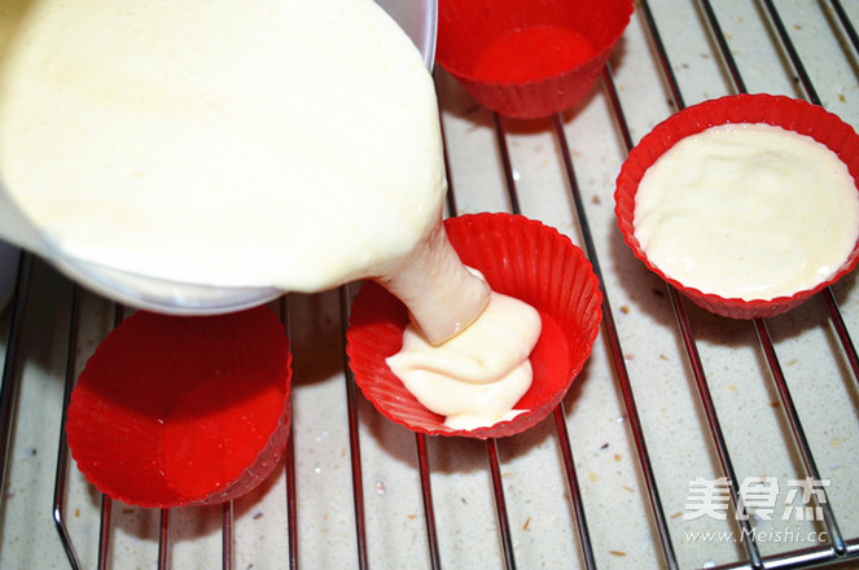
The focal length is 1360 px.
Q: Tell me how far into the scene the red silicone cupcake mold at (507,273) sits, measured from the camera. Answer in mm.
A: 368 millimeters
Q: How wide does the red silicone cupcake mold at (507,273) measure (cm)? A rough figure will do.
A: 7 centimeters
